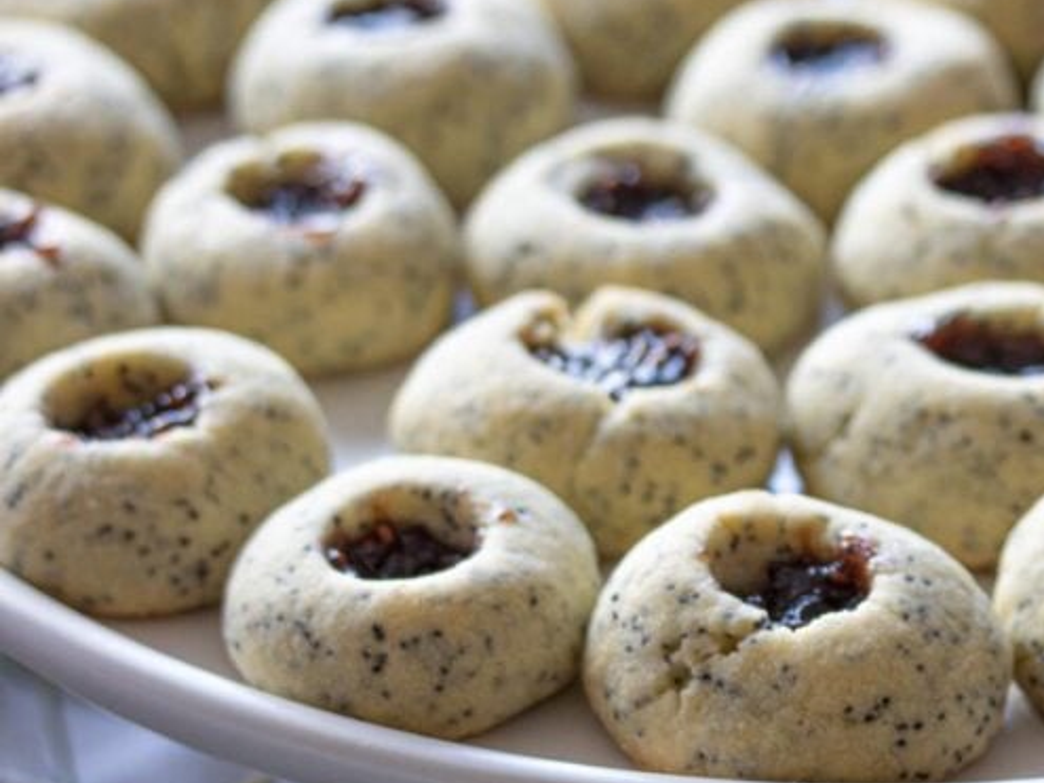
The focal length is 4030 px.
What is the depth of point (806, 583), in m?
0.41
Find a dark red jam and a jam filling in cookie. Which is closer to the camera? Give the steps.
Dark red jam: pixel (395, 551), depth ~ 42.3 cm
Jam filling in cookie: pixel (1007, 169), depth ~ 48.9 cm
Compare the depths: 42.3 < 48.9
Closer to the camera: dark red jam
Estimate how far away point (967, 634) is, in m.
0.41
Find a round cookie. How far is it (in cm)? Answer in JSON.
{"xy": [796, 646], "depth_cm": 40.1}
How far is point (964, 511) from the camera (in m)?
0.44
